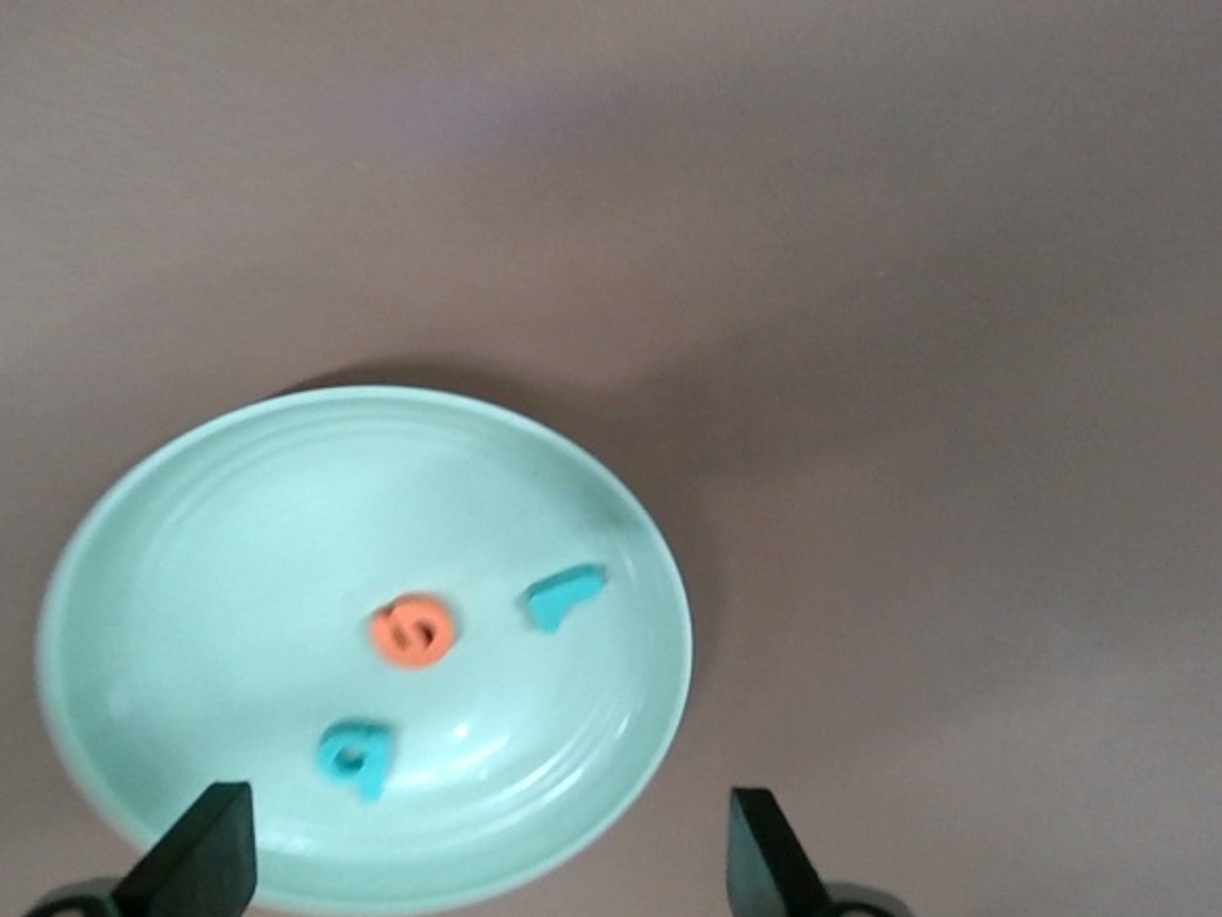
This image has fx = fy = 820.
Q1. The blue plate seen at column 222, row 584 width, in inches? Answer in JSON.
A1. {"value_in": 7.7}

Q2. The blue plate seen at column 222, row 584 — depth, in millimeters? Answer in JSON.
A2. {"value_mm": 255}

